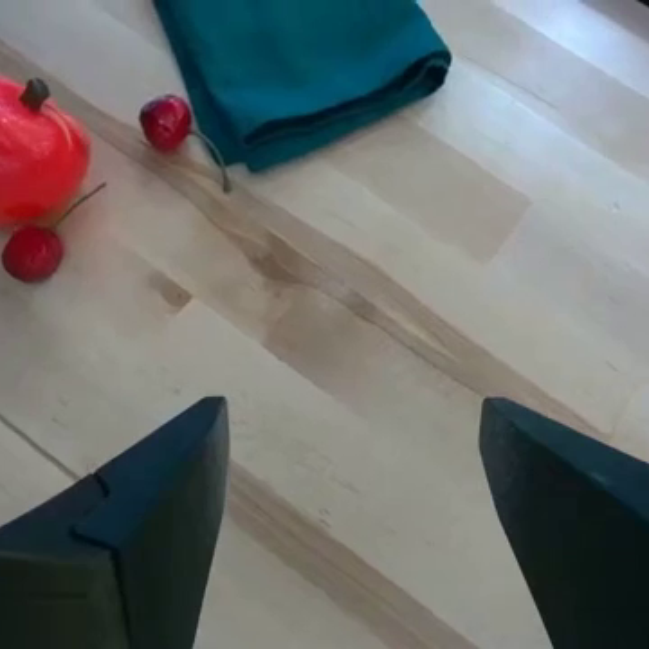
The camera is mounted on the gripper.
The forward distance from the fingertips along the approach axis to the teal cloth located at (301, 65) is 0.204 meters.
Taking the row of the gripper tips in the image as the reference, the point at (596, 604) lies below it.
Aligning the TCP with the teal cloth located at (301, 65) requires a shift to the left.
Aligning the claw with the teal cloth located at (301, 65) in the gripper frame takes 0.017 meters left and 0.073 meters up.
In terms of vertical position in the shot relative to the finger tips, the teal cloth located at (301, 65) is further up.
